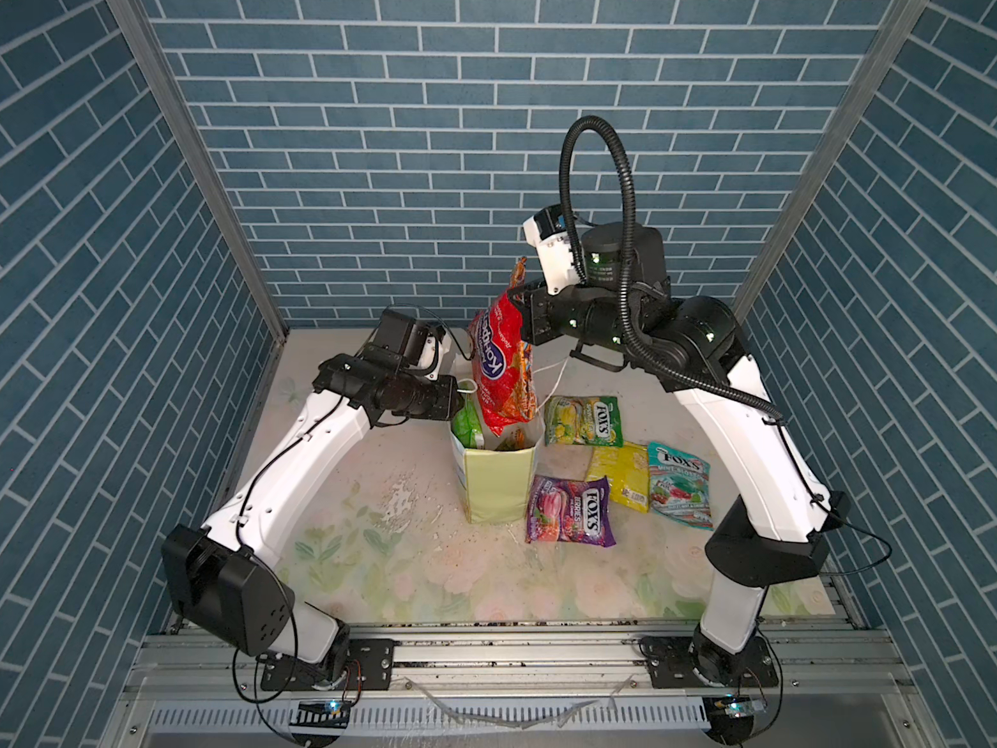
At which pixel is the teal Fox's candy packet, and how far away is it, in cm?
(681, 495), 89.5 cm
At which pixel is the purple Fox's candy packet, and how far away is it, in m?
(558, 510), 0.880 m
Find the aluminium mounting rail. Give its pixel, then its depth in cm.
(451, 685), 74.5 cm
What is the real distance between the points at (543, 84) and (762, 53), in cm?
36.6
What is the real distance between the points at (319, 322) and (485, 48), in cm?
76.9
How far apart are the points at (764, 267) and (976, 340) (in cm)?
50.5
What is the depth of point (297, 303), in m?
1.206
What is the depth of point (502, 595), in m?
0.828
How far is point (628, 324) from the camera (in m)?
0.420
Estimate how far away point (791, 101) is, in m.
0.846
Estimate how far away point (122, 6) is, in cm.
71.0
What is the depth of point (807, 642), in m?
0.791
